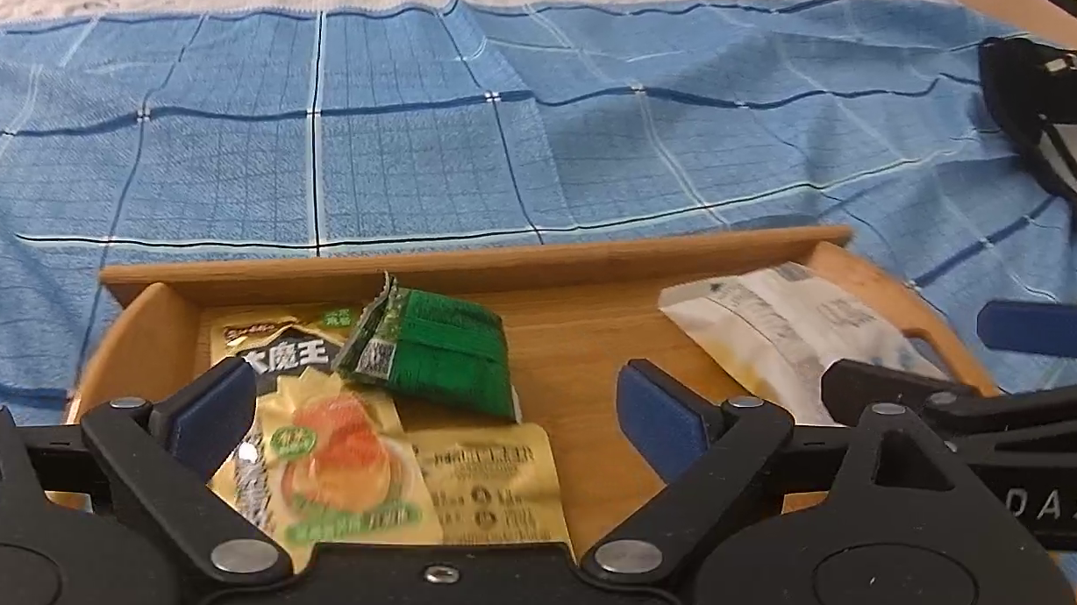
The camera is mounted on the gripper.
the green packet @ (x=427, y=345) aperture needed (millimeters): 38
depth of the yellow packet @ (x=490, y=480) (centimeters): 21
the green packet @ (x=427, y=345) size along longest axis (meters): 0.06
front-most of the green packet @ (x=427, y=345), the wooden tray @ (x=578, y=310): green packet
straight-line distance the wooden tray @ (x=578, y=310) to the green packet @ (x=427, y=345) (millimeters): 78
